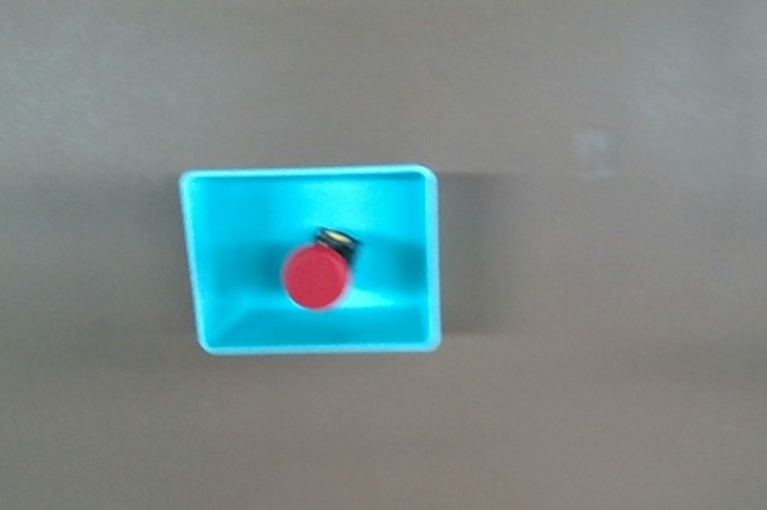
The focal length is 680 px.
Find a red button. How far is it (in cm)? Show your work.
Location: (318, 274)
Endpoints: (294, 299), (339, 253)
Apparent size = sqrt((339 - 294)^2 + (299 - 253)^2) = 64 px
True size ≈ 3.7 cm
Distance from the camera = focal length * true size / apparent size = 680 * 3.7 / 64 = 39.3 cm
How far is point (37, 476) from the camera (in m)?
0.508
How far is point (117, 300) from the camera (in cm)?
47.2
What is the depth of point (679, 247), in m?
0.457
